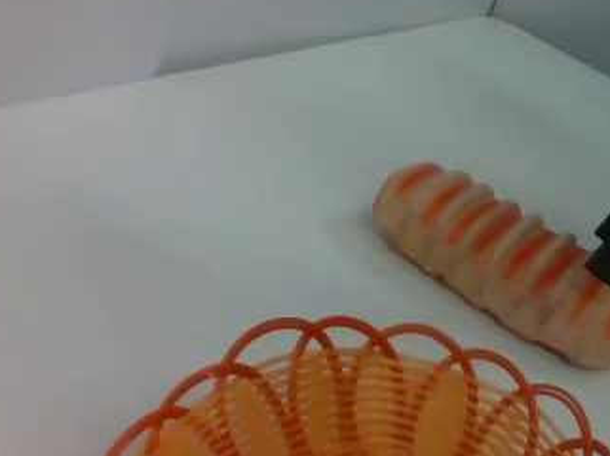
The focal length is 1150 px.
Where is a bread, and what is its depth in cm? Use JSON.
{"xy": [481, 240], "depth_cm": 51.9}
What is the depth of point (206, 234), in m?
0.502
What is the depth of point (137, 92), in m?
0.595
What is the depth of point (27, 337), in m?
0.405
